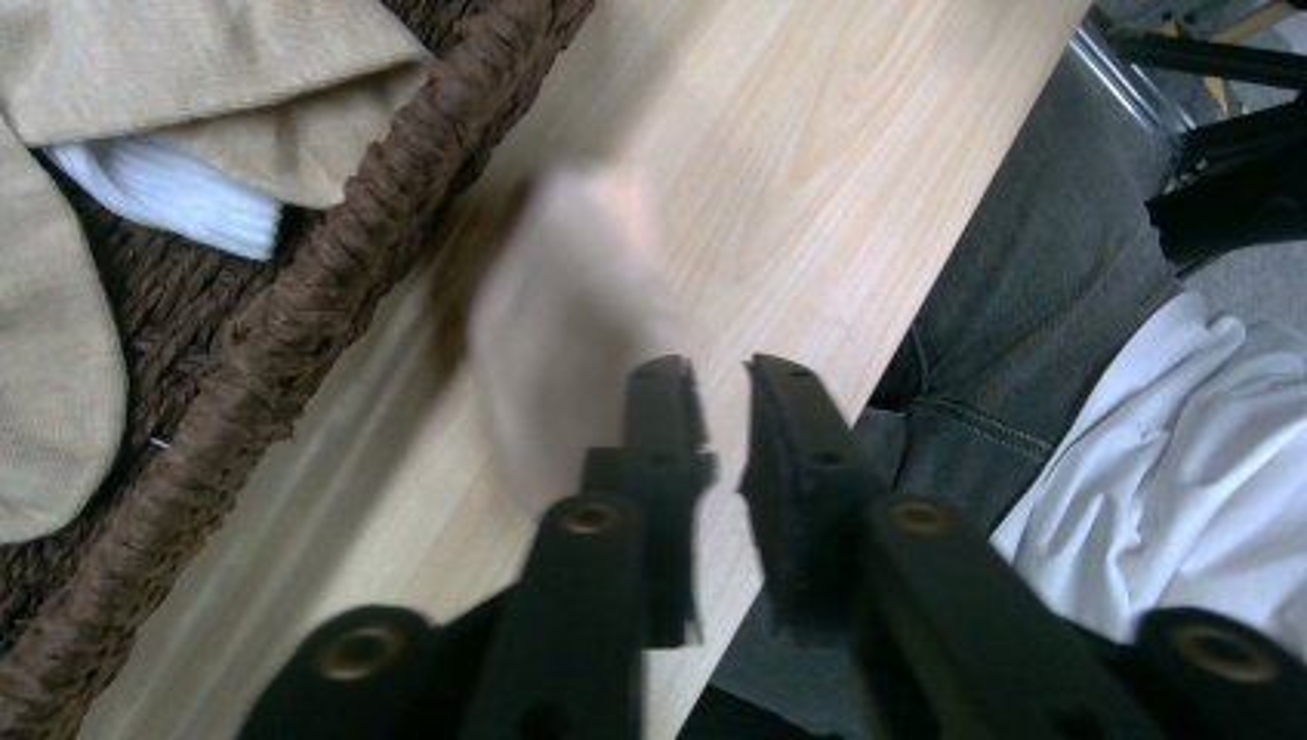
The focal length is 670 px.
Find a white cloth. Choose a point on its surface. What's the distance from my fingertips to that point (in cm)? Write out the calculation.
Where the fingertips would meet: at (714, 408), depth ≈ 11.2 cm
White cloth: at (146, 180), depth ≈ 15.8 cm
Ahead = object depth − fingertip depth = 15.8 − 11.2 = 4.6 cm
Right of the fingertips ≈ -13.1 cm
Down from the fingertips ≈ -5.2 cm
Distance = √(ahead² + right² + down²) = √(4.6² + (-13.1)² + (-5.2)²) = 14.8 cm
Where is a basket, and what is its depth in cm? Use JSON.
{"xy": [238, 331], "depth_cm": 8.7}
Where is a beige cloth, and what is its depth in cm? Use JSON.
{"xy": [269, 84], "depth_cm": 15.0}
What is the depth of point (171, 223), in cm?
16.1
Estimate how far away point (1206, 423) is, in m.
0.321
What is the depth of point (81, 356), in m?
0.158
